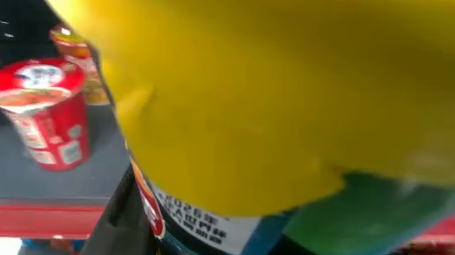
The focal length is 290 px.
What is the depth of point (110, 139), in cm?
39.0
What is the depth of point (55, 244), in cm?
68.2
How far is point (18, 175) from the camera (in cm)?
33.9
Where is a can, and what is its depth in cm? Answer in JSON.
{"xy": [33, 89], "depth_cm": 28.6}
